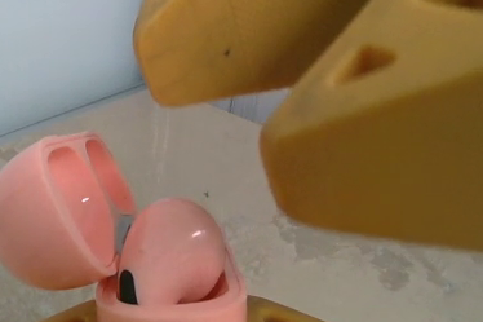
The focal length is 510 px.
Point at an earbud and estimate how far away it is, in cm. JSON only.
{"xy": [171, 264], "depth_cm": 6.9}
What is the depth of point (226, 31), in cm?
9.4
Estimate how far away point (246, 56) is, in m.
0.10
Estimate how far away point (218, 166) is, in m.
0.65
